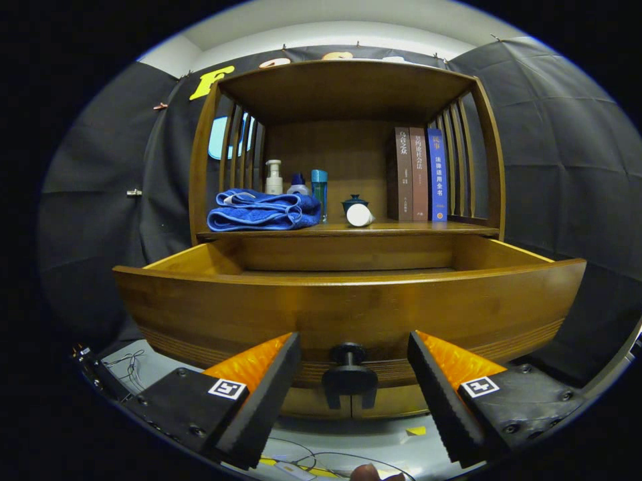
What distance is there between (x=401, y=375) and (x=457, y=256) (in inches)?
13.61

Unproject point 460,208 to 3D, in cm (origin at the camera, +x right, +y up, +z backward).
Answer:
(31.8, 8.9, -43.0)

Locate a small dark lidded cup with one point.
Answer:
(354, 201)

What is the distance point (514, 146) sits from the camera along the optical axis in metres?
0.586

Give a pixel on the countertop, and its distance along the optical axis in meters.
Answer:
(391, 229), 0.307 meters

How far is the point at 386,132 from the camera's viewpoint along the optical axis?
0.600 meters

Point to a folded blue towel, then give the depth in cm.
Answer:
[255, 210], 34.8 cm

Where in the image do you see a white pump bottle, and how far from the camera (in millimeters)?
(273, 178), 537 millimeters

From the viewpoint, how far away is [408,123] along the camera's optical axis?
586 millimetres

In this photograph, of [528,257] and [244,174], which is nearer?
[528,257]

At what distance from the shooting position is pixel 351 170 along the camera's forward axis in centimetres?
63.7

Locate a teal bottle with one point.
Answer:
(320, 190)

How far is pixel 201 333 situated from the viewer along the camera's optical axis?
0.156 metres

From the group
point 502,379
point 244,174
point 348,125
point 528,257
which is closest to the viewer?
point 502,379

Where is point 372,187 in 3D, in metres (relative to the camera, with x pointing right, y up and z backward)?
(0.152, 0.188, -0.640)

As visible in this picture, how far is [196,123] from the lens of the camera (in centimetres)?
93.9

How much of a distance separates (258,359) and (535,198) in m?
1.005

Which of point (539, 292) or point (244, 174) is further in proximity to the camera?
point (244, 174)

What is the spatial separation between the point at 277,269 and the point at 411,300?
14.44 inches

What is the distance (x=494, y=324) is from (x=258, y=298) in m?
0.186

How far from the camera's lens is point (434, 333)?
0.431 feet

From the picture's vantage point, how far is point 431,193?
0.463 metres
